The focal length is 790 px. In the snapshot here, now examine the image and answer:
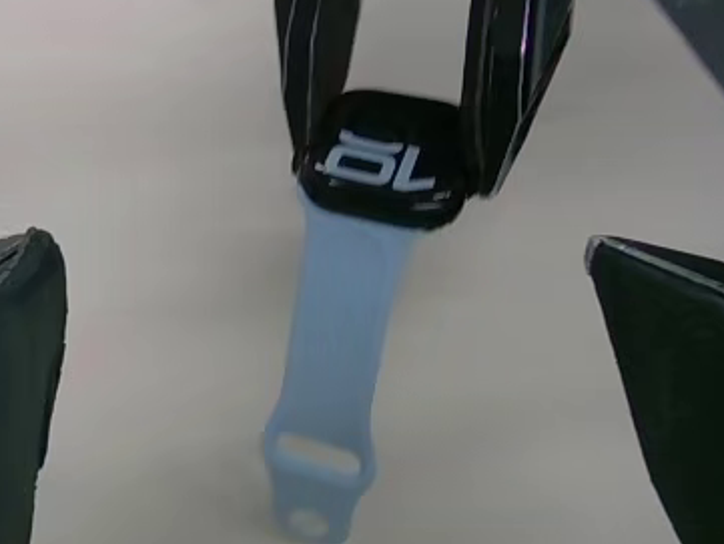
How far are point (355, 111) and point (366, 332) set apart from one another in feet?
0.156

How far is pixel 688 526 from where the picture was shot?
0.287ft

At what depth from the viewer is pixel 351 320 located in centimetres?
17.1

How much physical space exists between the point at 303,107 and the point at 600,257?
8.5 cm

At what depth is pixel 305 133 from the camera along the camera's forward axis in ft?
0.572

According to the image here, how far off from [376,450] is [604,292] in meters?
0.113

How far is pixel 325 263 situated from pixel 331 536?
7.2cm

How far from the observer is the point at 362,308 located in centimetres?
17.0

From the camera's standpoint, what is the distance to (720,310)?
0.260 feet

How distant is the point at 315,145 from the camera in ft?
0.544

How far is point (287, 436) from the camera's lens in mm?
187

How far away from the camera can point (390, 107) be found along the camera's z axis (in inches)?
6.71

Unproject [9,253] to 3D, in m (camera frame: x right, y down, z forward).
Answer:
(-0.039, -0.002, 0.083)

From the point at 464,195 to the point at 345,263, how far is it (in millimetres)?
28

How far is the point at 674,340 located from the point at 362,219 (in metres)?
0.083

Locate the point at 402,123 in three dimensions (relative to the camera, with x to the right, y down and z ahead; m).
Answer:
(0.008, -0.032, 0.168)

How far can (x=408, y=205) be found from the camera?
15.7 cm

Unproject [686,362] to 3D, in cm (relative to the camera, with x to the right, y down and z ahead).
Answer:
(3.3, 0.9, 8.6)
